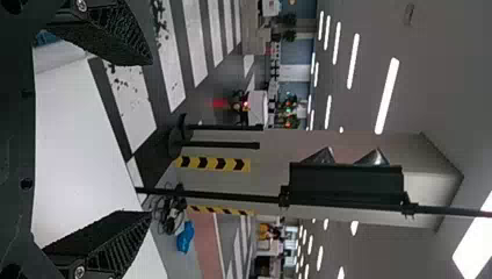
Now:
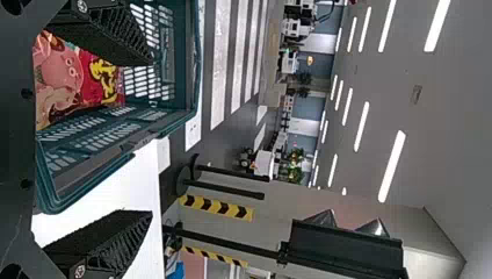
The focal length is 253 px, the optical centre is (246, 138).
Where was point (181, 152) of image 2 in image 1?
[167, 115]
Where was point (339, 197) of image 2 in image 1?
[335, 134]
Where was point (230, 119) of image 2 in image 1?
[214, 72]
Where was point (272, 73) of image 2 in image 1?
[253, 18]
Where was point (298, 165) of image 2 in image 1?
[293, 112]
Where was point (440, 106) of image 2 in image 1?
[435, 22]
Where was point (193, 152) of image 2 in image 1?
[180, 113]
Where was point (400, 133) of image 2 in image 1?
[394, 60]
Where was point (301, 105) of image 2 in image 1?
[288, 50]
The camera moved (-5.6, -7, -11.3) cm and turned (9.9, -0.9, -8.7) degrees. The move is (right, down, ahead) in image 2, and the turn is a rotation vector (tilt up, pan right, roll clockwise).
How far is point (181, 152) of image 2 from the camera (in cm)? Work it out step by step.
In image 1: (167, 115)
Lens distortion: small
Without the rotation = (167, 115) rotated by (-9.9, 0.9, 8.7) degrees = (173, 147)
Parallax in x = 173 - 181 = -8 px, too small to triangulate
Depth by eye ~ 258.4 cm
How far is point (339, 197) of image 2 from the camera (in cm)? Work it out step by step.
In image 1: (335, 134)
Lens distortion: small
Without the rotation = (335, 134) rotated by (-9.9, 0.9, 8.7) degrees = (337, 192)
Parallax in y = 192 - 197 = -5 px, too small to triangulate
Depth by eye ~ 299.3 cm
